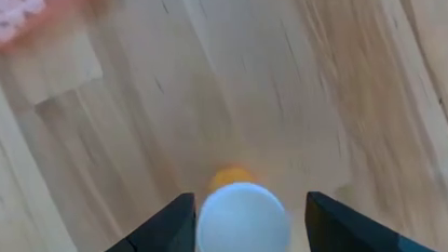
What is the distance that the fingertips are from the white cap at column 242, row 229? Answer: Approximately 16mm.
